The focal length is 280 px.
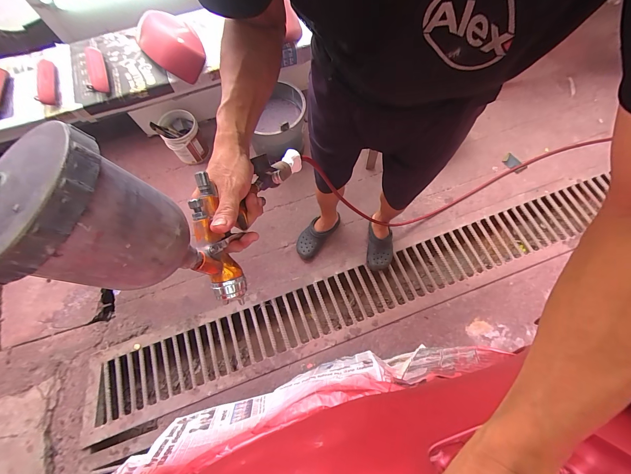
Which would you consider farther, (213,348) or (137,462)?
(213,348)

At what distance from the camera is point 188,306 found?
4.076ft

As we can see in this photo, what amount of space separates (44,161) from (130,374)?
1360 mm

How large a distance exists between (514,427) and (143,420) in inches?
52.92

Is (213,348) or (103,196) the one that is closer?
(103,196)

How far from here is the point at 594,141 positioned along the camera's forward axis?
1.420 meters

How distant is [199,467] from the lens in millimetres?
518

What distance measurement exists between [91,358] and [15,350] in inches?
15.92

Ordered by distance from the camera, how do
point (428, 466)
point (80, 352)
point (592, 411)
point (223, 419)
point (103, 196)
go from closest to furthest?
point (103, 196), point (592, 411), point (428, 466), point (223, 419), point (80, 352)

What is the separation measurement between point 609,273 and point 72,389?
5.463ft

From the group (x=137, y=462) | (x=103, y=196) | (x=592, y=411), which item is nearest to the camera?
(x=103, y=196)

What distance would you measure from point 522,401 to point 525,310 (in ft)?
4.004

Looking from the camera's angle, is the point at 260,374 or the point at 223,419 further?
the point at 260,374

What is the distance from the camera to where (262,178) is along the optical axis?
44.6 centimetres

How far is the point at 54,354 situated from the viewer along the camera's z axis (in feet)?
3.956

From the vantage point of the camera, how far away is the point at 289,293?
4.112ft

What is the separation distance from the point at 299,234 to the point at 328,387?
31.18 inches

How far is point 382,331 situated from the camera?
1181 mm

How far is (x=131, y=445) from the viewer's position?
1.072m

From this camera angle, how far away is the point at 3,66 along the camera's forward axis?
77.4cm

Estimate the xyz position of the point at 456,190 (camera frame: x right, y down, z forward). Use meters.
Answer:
(0.702, -0.230, 1.387)

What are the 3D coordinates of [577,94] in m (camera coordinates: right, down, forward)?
(1.469, -0.801, 1.567)

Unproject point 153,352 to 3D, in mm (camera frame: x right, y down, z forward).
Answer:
(-695, 495, 1199)
